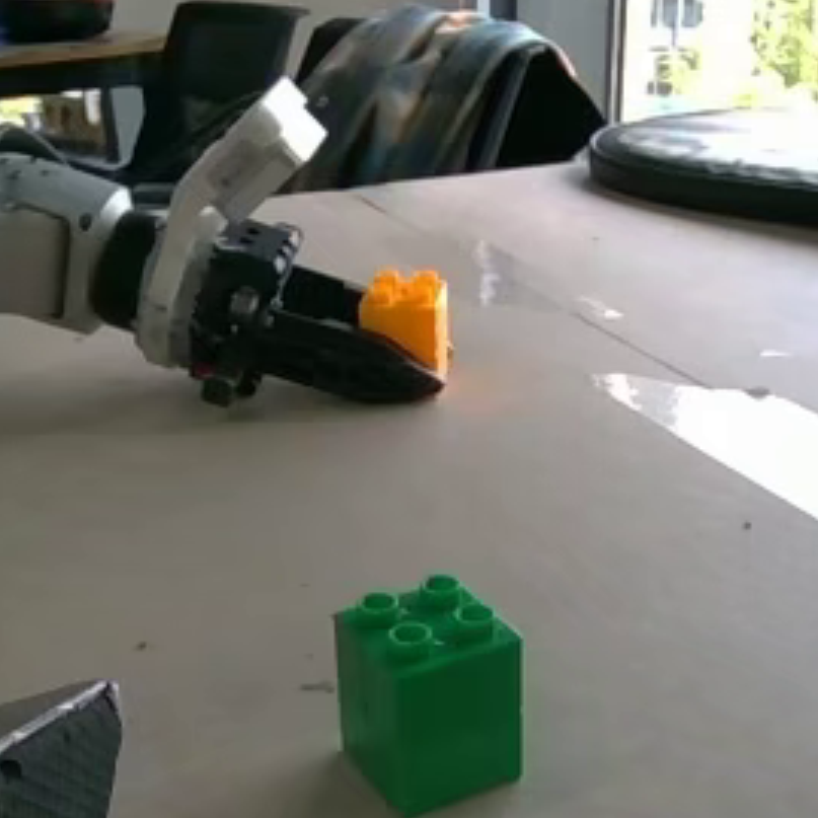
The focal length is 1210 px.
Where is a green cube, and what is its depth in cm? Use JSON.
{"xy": [430, 664], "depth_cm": 25.5}
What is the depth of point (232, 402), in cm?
48.6
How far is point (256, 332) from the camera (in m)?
0.47
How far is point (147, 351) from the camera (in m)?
0.47
